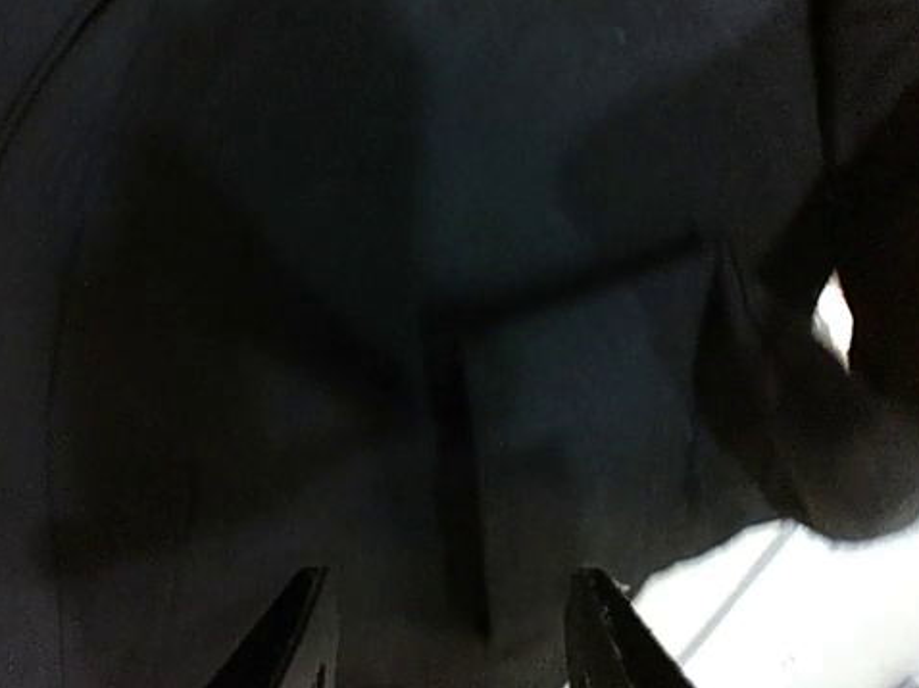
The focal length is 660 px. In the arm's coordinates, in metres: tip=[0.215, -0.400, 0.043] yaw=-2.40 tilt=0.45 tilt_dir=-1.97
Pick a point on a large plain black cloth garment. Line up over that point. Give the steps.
Large plain black cloth garment: pixel (293, 158)
Where the gripper would land: (384, 494)
Error right in the image ≈ -0.013 m
Error up in the image ≈ 0.065 m
Image right, in the arm's axes = (cos(yaw), sin(yaw)) = (cos(-2.40), sin(-2.40)) = (-0.737, -0.675)
Image up, in the arm's axes = (-sin(yaw), cos(yaw)) = (0.675, -0.737)
Move = error right · image right + error up · image up = -0.013 · (-0.737, -0.675) + 0.065 · (0.675, -0.737) = (0.053, -0.039) m
Target = tip + move = (0.215, -0.400) + (0.053, -0.039) = (0.268, -0.439) m
Length of the move = √(0.053² + (-0.039)²) = 0.066 m
Lined up already (within 0.02 m)? 0.066 ≥ 0.02, so no
